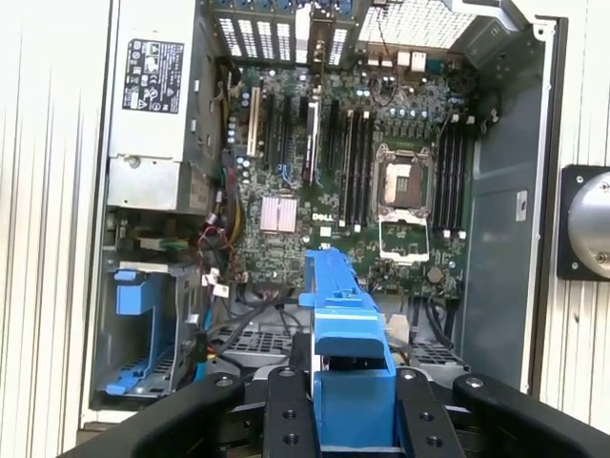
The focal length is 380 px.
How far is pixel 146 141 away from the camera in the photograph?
1.107 ft

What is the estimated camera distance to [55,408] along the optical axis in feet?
1.66

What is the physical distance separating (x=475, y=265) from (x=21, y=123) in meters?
0.63

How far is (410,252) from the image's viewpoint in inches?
19.38

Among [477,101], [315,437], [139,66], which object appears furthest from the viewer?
[477,101]

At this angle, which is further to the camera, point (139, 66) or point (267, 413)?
point (139, 66)

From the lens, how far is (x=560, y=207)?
52.3 centimetres

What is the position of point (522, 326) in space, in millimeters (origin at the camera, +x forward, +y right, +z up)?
(358, 209, -88)

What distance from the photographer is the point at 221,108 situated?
18.49 inches

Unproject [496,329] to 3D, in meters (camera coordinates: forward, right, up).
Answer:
(0.407, 0.208, -0.103)

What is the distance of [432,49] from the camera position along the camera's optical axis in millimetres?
455

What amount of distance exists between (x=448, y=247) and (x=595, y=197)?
8.14 inches

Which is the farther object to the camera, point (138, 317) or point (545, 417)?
point (138, 317)

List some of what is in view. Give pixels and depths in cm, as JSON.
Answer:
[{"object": "blue bracket", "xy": [343, 354], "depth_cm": 10.7}]

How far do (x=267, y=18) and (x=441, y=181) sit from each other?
28.7 cm

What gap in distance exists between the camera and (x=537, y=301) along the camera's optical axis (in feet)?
1.13

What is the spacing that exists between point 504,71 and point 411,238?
221mm

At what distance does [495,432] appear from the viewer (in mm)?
105
